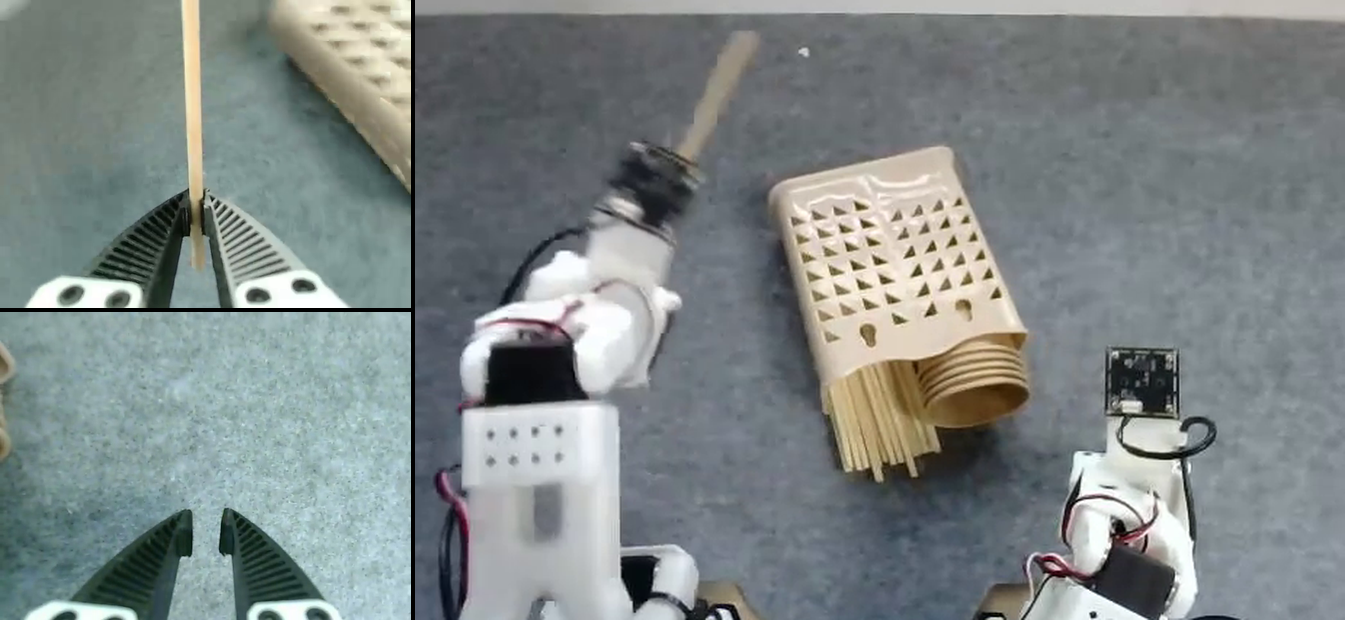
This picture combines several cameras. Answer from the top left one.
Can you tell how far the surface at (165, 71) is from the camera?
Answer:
29.2 cm
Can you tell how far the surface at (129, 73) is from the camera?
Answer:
30.0 cm
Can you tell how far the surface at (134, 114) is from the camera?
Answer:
28.5 cm
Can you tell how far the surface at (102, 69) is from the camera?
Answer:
30.4 cm
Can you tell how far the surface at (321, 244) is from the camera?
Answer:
22.7 cm
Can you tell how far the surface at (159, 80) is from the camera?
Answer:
29.1 cm
